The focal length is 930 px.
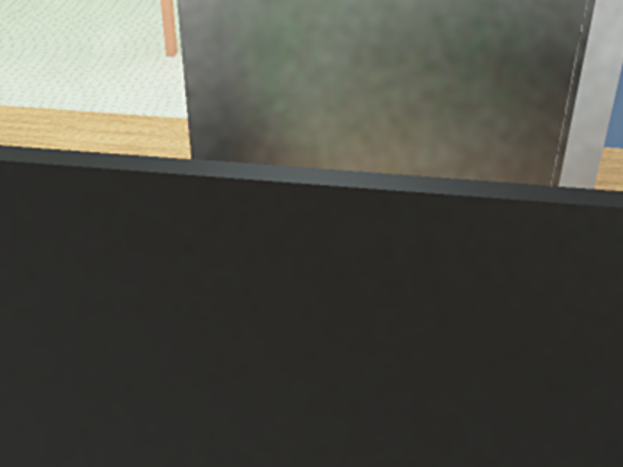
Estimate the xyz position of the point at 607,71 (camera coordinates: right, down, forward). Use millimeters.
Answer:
(308, -168, 970)

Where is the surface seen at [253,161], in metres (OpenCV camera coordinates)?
(-0.066, -0.082, 1.067)

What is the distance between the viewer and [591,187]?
3.718 feet

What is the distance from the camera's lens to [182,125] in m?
1.42

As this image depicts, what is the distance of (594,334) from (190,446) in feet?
1.17

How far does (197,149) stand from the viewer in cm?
110.0

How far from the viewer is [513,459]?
0.76m

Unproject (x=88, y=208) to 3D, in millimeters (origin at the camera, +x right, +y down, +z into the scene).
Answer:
(-159, -17, 666)

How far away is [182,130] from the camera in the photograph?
4.605 feet

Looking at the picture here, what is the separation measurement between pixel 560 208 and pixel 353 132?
0.39 metres

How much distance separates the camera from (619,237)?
62.2cm

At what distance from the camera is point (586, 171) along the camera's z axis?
1.04 meters

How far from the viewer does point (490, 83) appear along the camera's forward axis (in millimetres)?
871

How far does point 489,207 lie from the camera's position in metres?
0.62
